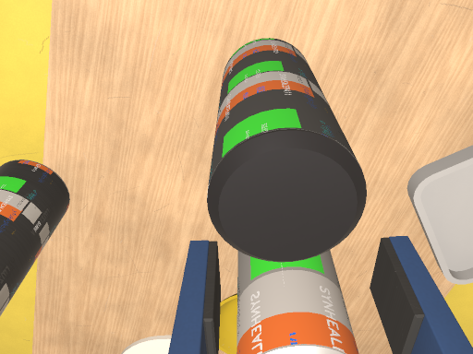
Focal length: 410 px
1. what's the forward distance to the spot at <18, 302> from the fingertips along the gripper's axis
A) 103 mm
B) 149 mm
B
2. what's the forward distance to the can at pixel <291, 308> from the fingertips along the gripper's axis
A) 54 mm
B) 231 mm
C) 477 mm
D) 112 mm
A
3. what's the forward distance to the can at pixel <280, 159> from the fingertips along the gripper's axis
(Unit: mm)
21 mm
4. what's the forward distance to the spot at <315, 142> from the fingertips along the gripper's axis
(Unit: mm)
23 mm
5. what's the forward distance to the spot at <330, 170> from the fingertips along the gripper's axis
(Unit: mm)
20 mm
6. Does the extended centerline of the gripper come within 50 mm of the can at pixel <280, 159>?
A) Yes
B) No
A
